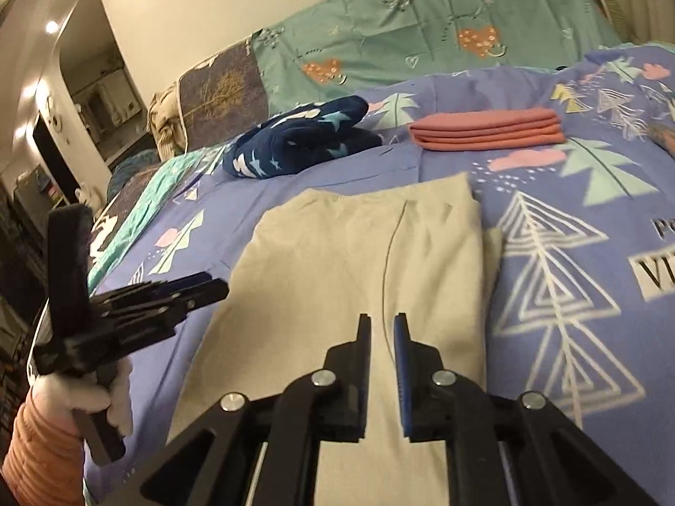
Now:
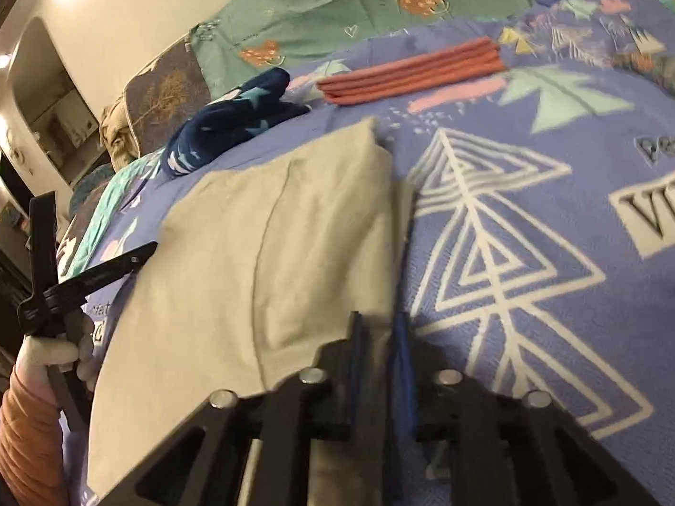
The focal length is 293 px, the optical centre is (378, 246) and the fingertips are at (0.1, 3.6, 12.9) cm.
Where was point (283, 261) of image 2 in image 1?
[405, 284]
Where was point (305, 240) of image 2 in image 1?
[422, 268]
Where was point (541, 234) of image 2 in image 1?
[585, 279]
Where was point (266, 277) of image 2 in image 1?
[391, 295]
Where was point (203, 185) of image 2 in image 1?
[305, 201]
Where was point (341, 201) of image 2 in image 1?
[449, 239]
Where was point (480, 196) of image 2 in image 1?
[548, 249]
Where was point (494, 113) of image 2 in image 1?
[556, 183]
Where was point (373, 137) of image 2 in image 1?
[469, 191]
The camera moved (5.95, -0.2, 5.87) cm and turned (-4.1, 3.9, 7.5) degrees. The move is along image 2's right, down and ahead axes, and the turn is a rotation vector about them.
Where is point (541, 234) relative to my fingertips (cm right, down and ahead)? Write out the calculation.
Same point in image 1: (585, 279)
Lens distortion: too large to triangulate
Depth by eye ≈ 11.3 cm
Right of the camera ≈ 7.1 cm
Down from the camera ≈ -0.5 cm
Offset = (right, down, depth) - fingertips = (7.1, -0.5, 11.3) - (0.1, 3.6, 12.9) = (7.0, -4.1, -1.6) cm
Would the fingertips close on that exact spot? no
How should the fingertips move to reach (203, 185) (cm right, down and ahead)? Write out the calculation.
Same point in image 1: (305, 201)
Lens distortion: too large to triangulate
Depth by eye ≈ 23.6 cm
Right of the camera ≈ -16.4 cm
Down from the camera ≈ -5.7 cm
Offset = (right, down, depth) - fingertips = (-16.4, -5.7, 23.6) - (0.1, 3.6, 12.9) = (-16.5, -9.3, 10.7) cm
Would the fingertips close on that exact spot? no
